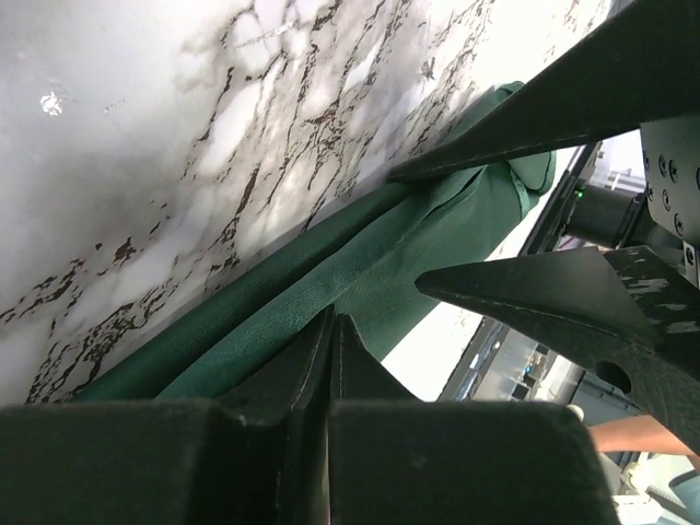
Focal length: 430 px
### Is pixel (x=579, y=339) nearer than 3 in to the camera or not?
no

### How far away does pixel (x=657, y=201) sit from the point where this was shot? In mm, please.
133 mm

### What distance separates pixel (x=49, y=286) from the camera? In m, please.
0.077 m

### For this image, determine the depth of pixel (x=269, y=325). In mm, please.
113 mm

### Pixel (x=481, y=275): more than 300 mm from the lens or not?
no

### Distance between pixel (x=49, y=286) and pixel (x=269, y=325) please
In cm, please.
5.0 cm

